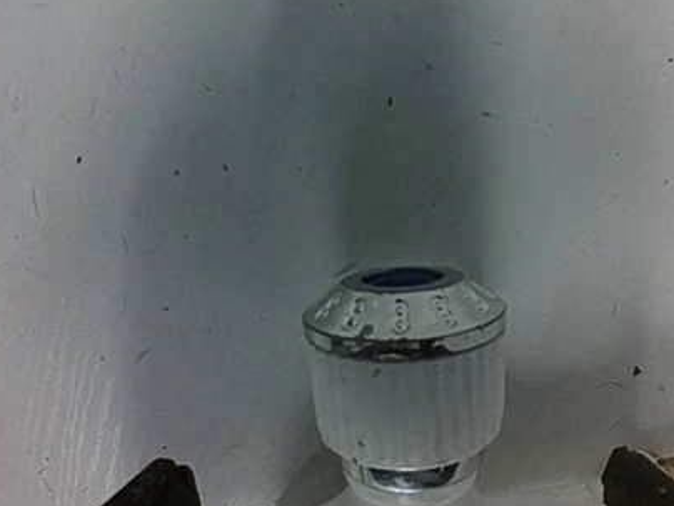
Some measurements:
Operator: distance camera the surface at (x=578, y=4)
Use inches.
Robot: 5.0 inches.
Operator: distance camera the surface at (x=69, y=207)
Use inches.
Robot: 5.2 inches.
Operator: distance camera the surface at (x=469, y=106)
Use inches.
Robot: 5.1 inches.
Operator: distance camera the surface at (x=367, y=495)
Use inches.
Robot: 4.2 inches.
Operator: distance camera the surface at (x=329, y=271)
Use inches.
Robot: 5.1 inches.
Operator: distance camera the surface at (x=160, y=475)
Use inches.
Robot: 3.6 inches.
